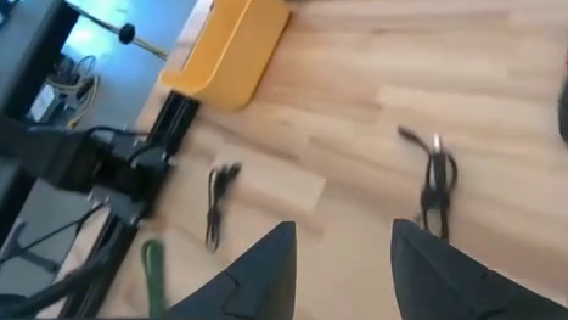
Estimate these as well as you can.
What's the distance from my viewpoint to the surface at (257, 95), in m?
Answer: 0.57
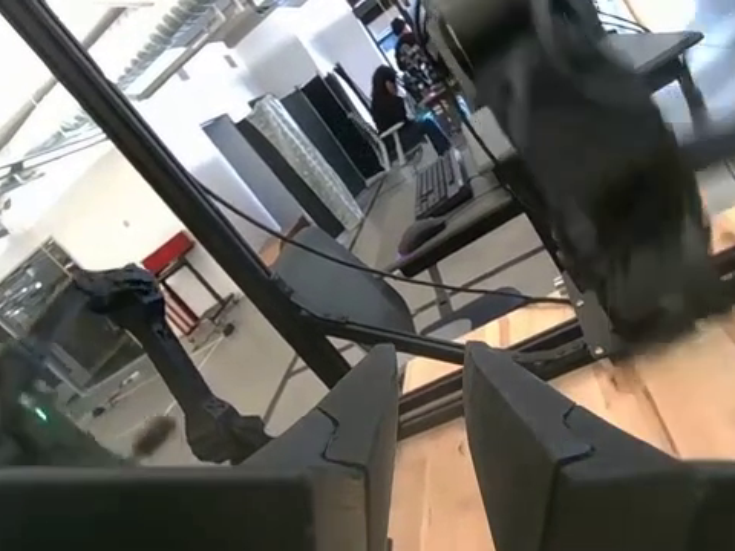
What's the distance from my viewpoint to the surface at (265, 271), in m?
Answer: 0.61
